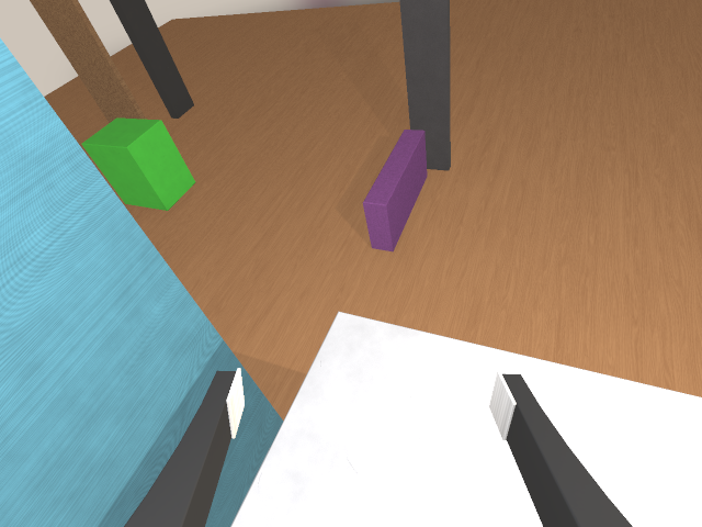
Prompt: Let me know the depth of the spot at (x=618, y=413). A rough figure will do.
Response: 0.5m

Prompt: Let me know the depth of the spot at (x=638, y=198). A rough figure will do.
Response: 1.8m

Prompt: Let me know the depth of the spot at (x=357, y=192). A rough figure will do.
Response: 2.1m

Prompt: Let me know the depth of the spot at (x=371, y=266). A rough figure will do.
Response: 1.8m

